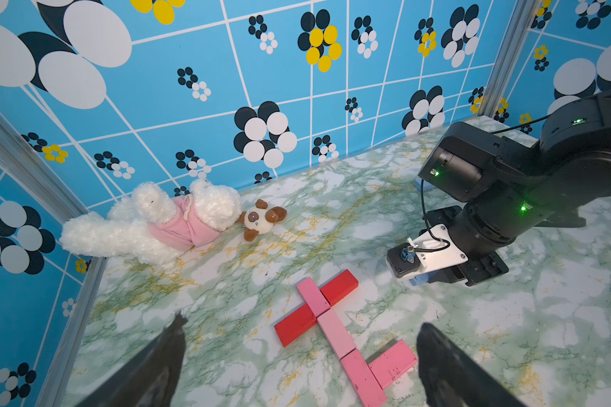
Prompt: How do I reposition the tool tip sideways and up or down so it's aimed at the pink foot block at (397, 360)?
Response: 5 inches right and 9 inches down

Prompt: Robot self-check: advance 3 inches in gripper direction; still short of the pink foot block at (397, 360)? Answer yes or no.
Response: Yes

